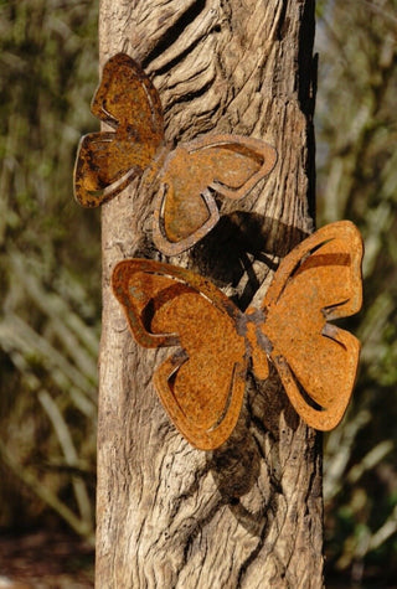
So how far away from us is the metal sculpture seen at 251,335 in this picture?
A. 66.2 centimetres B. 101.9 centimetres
A
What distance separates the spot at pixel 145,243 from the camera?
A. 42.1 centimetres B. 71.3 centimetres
B
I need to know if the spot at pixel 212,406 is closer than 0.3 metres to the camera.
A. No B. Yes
A
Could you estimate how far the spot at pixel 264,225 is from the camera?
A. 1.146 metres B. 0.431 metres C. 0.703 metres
C
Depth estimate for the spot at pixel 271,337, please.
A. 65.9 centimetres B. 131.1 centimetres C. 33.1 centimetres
A
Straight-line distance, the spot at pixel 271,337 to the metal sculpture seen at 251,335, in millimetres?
12 millimetres
